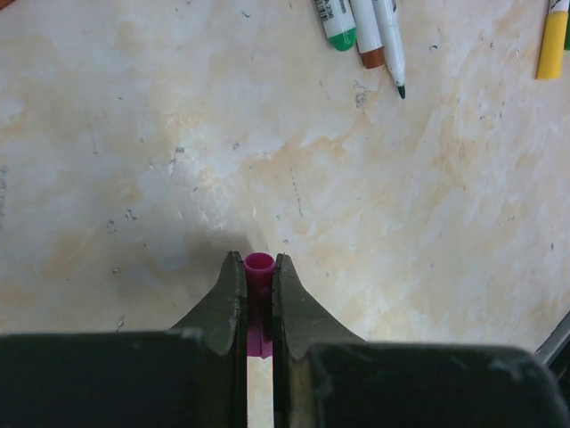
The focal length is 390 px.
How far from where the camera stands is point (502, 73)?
0.793ft

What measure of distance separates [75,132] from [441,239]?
7.87 inches

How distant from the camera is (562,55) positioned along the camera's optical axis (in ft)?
0.92

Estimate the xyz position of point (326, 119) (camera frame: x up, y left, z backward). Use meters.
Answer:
(0.041, -0.018, -0.168)

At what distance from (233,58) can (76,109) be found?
2.27 inches

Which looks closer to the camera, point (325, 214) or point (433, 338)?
point (325, 214)

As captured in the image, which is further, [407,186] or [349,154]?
[407,186]

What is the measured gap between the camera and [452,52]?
211 millimetres

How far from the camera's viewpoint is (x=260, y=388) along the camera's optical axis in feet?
0.56

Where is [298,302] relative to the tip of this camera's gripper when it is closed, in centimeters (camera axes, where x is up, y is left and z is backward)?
(-0.3, -1.2, 5.1)

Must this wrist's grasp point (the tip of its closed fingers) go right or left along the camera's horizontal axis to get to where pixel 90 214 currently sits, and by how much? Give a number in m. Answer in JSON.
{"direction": "left", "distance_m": 0.054}

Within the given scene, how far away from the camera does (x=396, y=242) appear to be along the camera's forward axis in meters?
0.21

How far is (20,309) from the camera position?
112mm

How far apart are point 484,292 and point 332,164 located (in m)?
0.17

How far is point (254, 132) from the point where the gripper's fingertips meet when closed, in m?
0.05

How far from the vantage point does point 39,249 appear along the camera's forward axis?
113mm

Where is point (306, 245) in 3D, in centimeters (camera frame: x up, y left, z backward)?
(-1.4, -0.9, -17.3)

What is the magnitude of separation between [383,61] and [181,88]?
92 mm

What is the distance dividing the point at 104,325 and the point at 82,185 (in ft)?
0.16

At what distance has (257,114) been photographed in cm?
14.9

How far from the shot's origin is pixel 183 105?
132mm

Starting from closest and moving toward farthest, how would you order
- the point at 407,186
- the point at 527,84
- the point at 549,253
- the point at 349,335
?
the point at 349,335 → the point at 407,186 → the point at 527,84 → the point at 549,253

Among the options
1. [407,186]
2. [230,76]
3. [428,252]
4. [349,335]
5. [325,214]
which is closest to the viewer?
[349,335]

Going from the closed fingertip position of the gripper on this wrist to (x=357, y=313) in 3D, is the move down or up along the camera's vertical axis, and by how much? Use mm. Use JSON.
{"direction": "down", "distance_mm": 32}

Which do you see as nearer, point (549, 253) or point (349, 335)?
point (349, 335)

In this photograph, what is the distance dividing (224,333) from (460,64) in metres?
0.21

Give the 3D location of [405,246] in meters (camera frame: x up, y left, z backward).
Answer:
(-0.018, -0.066, -0.214)
